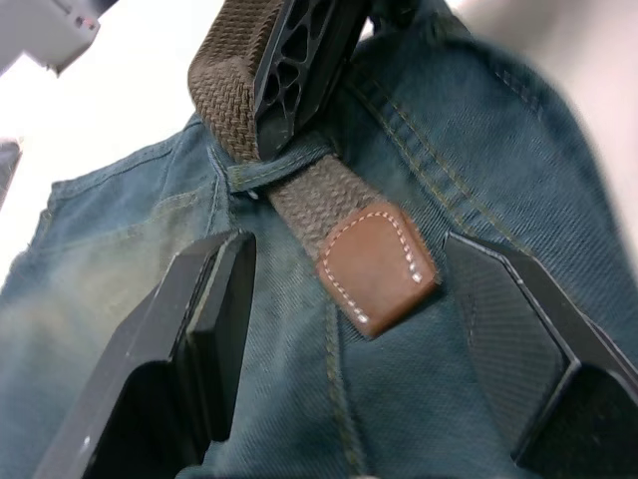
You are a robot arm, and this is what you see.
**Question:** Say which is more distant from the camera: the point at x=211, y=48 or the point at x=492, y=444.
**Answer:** Between the point at x=211, y=48 and the point at x=492, y=444, the object deeper in the scene is the point at x=211, y=48.

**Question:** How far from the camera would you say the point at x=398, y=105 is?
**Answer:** The estimated depth of the point at x=398, y=105 from the camera is 5.4 inches.

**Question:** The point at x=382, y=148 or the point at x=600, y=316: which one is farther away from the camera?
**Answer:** Between the point at x=600, y=316 and the point at x=382, y=148, the one that lies farther from the camera is the point at x=382, y=148.

